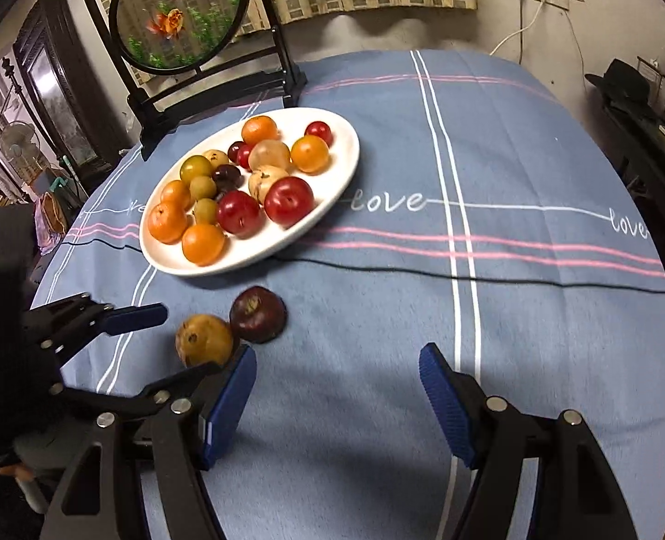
Please determine whether the spot at pixel (x=471, y=357) is closer to the camera than the spot at pixel (x=161, y=163). (Y/N) -> Y
Of the spot at pixel (x=481, y=151) and the spot at pixel (x=223, y=398), which lies nearer to the camera? Reply in plain English. -> Weighing the spot at pixel (x=481, y=151) against the spot at pixel (x=223, y=398) for camera distance, the nearer is the spot at pixel (x=223, y=398).
distance the spot at pixel (x=481, y=151) and the spot at pixel (x=512, y=313)
Answer in m. Reply in plain English. -> Measured in 3D, the distance from the spot at pixel (x=481, y=151) to the spot at pixel (x=512, y=313) is 0.170 metres.
So how far away from us is the spot at pixel (x=398, y=216) in this picture (m)? Reply in plain English. -> From the viewpoint of this photo, the spot at pixel (x=398, y=216) is 0.223 metres away.
